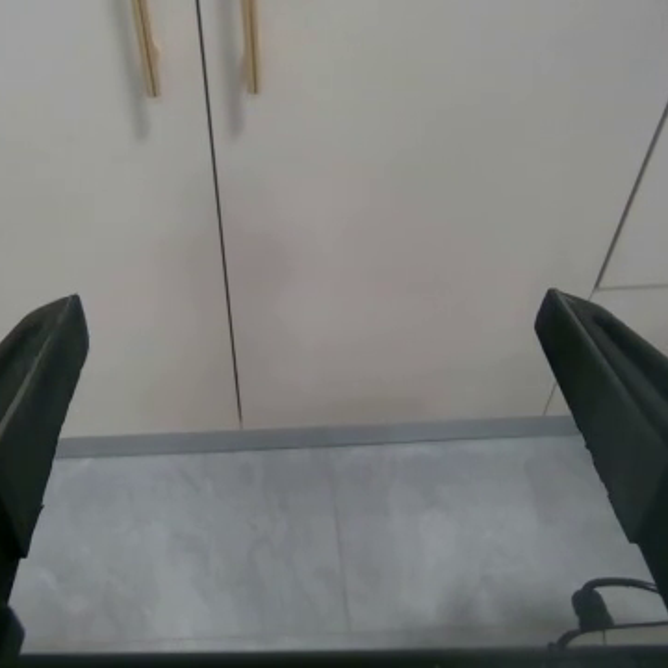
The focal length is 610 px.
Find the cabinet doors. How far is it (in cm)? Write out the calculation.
Pixel: (423, 205)
Opposite edges: (223, 213), (618, 213)
Size in the image = 618 − 223 = 395 px
Actual size ≈ 40.1 cm
Distance from the camera = focal length × actual size / size in the image = 610 × 40.1 / 395 = 61.9 cm
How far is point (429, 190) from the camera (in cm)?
58.5
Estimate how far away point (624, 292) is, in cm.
68.7
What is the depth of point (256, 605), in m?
0.74
